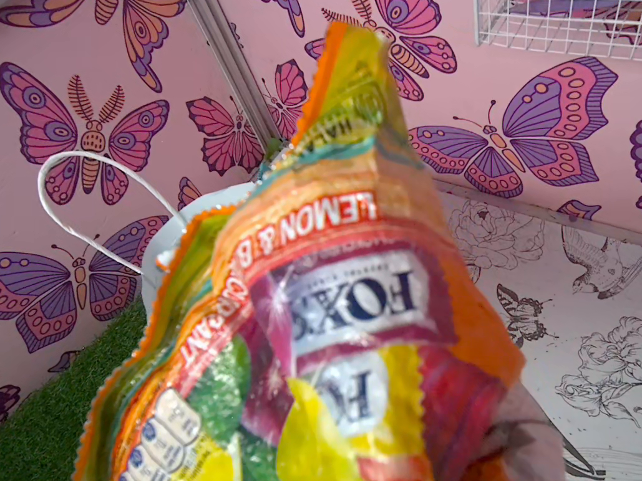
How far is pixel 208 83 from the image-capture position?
77.4 centimetres

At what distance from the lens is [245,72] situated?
0.794 m

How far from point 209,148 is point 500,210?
519 millimetres

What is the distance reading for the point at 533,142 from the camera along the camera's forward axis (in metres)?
0.537

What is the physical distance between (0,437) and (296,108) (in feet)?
2.083

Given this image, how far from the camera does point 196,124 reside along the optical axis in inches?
30.59

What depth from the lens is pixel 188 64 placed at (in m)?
0.737

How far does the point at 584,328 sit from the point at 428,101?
354 mm

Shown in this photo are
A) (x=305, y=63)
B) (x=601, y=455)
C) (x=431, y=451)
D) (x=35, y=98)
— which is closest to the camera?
(x=431, y=451)

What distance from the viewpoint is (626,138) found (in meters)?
0.454

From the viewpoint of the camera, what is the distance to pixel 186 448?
9.8 cm

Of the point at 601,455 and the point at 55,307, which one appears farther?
the point at 55,307

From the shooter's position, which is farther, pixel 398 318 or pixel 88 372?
pixel 88 372

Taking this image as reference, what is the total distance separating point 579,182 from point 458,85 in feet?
0.671

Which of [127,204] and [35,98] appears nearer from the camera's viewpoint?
[35,98]

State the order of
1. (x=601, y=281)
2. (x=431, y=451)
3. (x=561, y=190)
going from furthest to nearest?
(x=561, y=190)
(x=601, y=281)
(x=431, y=451)

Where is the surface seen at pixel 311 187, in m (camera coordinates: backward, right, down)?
(-0.079, -0.001, -0.009)

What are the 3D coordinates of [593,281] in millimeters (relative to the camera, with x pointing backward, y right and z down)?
(-489, 346, 48)

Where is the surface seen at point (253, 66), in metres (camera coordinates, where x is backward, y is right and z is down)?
(-0.784, -0.112, -0.286)

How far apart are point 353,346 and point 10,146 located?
65.8 centimetres

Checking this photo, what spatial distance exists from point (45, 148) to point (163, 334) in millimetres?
613

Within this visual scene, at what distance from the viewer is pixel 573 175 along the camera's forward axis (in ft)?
1.739

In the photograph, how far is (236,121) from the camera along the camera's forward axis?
840mm
